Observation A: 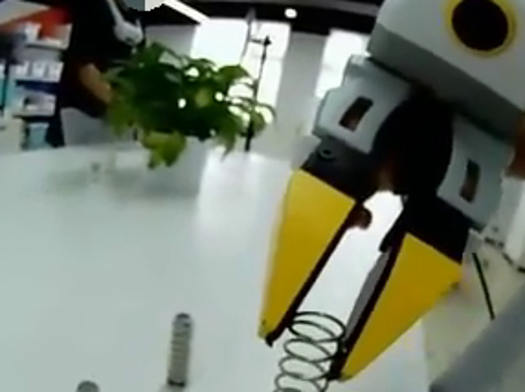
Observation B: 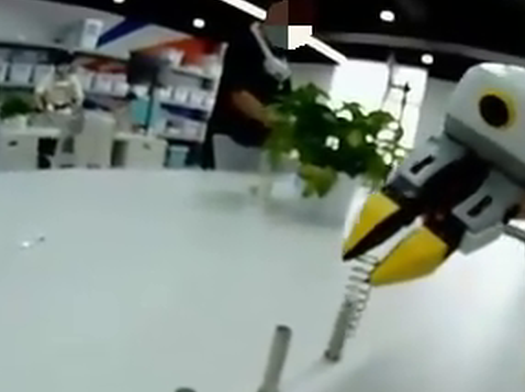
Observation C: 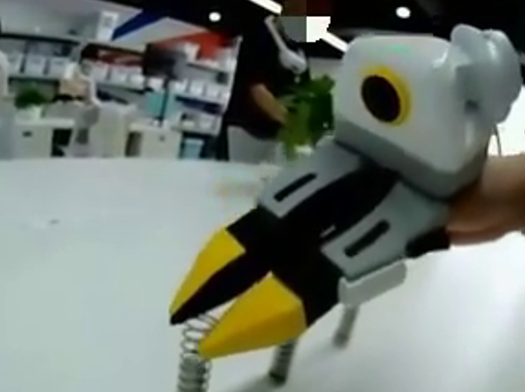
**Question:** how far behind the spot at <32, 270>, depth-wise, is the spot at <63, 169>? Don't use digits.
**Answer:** fifty-seven centimetres

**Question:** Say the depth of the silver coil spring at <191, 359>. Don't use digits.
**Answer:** sixteen centimetres

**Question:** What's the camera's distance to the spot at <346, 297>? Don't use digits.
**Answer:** sixteen centimetres

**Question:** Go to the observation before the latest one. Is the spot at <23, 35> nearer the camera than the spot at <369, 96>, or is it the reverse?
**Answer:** the spot at <23, 35>

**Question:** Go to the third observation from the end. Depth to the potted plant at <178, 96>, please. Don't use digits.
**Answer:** seventy-eight centimetres

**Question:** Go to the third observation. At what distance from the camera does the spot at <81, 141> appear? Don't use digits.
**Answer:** two hundred sixty-seven centimetres

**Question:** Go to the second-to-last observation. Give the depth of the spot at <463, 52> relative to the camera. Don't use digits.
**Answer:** four hundred twenty-five centimetres

